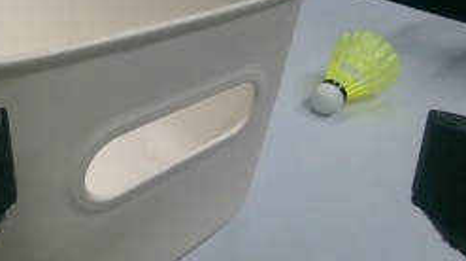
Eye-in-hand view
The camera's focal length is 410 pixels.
how long the shuttlecock @ (365, 69) is in inches? Answer in JSON. Answer: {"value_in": 2.9}
Need depth of the bin @ (51, 6) from the camera. [inches] Answer in JSON. Answer: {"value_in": 14.2}
Find the depth of the shuttlecock @ (365, 69). [inches] Answer in JSON. Answer: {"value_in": 14.2}
Looking at the shuttlecock @ (365, 69), how wide is it in inches? Answer in JSON. Answer: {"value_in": 2.1}
